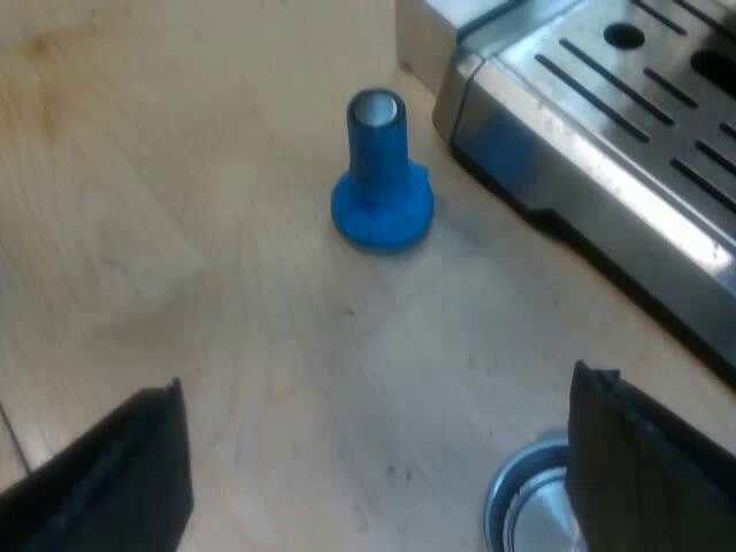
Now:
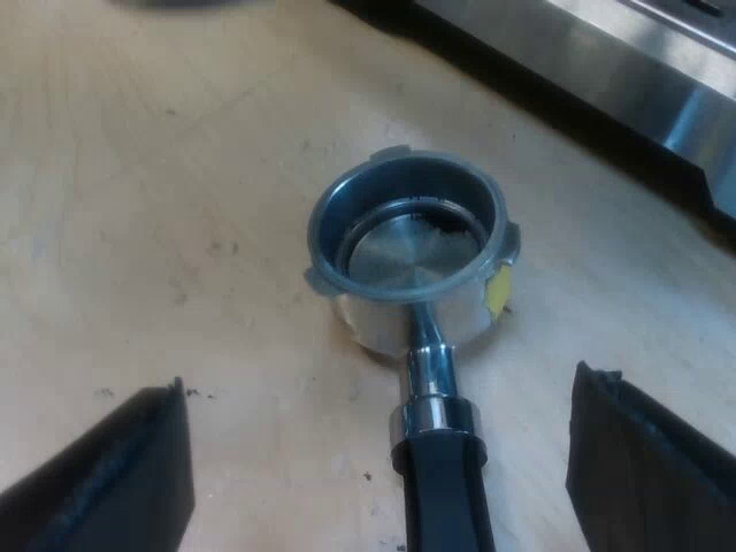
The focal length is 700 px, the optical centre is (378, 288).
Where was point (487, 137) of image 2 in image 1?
[644, 373]
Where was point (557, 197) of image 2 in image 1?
hidden
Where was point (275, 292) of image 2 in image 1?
[445, 529]
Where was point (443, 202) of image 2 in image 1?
hidden
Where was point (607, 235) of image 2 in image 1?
out of view
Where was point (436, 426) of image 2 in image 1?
out of view
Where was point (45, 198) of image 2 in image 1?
[244, 400]
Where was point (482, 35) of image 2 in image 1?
[651, 285]
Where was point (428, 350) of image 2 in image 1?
out of view
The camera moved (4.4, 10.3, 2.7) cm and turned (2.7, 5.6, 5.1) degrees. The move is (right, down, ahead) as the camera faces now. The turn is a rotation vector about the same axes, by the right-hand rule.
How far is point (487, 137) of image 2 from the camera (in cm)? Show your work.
Same point in image 1: (644, 373)
Lens distortion: small
With the camera's turn undone = (644, 373) rotated by (-2.7, -5.6, -5.1) degrees = (577, 383)
Parallax in y = 383 - 137 = 246 px
Pixels from centre = 383 - 288 = 95 px
Depth = (focal length · move down - pixels from centre · move ahead) / parallax = (700 · 10.3 - 95 · 2.7) / 246 = (7210 - 256.5) / 246 = 6953.5 / 246 = 28.3 cm
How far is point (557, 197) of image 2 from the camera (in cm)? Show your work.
Same point in image 1: hidden, so can't triangulate
Estimated depth ≈ 26.7 cm
